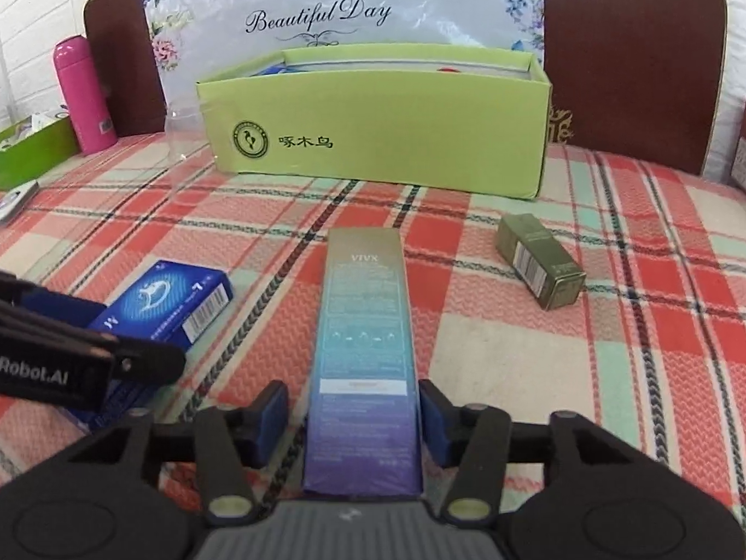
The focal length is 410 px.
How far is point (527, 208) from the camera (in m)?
0.265
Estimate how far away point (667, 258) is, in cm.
21.2
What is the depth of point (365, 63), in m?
0.382
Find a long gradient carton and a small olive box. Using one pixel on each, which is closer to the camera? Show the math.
Long gradient carton: pixel (365, 352), depth ≈ 14.0 cm
Small olive box: pixel (540, 265), depth ≈ 19.3 cm
Compare the depths: 14.0 < 19.3
Closer: long gradient carton
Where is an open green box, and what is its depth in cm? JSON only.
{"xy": [376, 128], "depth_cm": 27.4}
